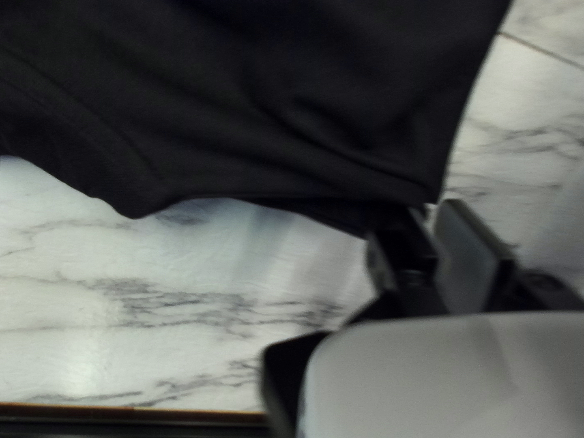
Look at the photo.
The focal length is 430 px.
- pixel <568, 295> distance to camera: 0.117 m.
- front-most of pixel <33, 417>, pixel <564, 342>: Pixel <564, 342>.
- camera depth of pixel <195, 71>: 0.171 m.
- less depth (pixel <69, 206> vs pixel <560, 89>): Pixel <69, 206>.
- range pixel <195, 71> to pixel <568, 295>: 0.145 m.
- pixel <451, 319> observed depth: 0.083 m.
- spatial distance pixel <451, 319> to pixel <560, 89>: 0.214 m.
